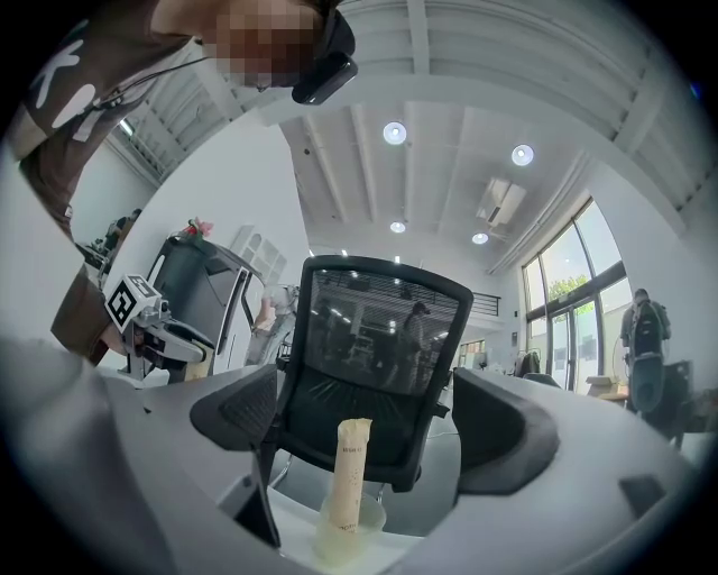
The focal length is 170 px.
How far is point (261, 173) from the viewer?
207.7cm

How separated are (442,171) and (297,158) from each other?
175.39 inches

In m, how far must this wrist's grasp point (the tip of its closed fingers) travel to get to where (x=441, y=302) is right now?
0.353

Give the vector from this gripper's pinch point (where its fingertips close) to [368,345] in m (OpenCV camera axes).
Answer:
(0.029, 0.103, 0.320)

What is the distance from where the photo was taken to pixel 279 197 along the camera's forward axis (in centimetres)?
268.5

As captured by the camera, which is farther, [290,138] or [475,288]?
[475,288]

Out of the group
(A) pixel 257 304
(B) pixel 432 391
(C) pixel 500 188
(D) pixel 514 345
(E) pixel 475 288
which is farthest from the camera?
(E) pixel 475 288

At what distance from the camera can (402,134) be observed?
2764mm

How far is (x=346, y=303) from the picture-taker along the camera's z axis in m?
0.443

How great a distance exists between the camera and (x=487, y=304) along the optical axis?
4.859m

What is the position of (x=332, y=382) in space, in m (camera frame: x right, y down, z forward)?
(-0.079, 0.280, 0.448)

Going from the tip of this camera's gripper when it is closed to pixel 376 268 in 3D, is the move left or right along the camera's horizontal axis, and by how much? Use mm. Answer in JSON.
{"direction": "right", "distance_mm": 47}

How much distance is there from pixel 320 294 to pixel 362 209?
6.431m

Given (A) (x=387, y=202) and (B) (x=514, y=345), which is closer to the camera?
(B) (x=514, y=345)

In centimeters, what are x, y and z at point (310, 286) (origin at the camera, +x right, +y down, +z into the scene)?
(-14.4, 0.4, 47.8)

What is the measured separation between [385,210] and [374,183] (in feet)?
3.715

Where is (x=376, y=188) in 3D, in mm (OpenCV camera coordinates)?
(545, -3223, 5156)

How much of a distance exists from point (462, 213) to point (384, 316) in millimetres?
5826

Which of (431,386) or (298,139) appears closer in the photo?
(431,386)

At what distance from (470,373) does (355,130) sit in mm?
5443

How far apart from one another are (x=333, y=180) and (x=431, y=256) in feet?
14.421

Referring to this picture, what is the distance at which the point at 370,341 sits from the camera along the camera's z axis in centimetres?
42.5

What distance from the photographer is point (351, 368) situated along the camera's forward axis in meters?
0.433

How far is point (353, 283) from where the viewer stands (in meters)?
0.435

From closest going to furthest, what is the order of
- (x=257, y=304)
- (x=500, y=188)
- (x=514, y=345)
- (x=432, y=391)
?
(x=432, y=391) < (x=257, y=304) < (x=500, y=188) < (x=514, y=345)

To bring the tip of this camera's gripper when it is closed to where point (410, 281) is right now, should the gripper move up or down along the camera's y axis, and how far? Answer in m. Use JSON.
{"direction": "up", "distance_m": 0.063}

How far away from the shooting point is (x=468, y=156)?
10.373 ft
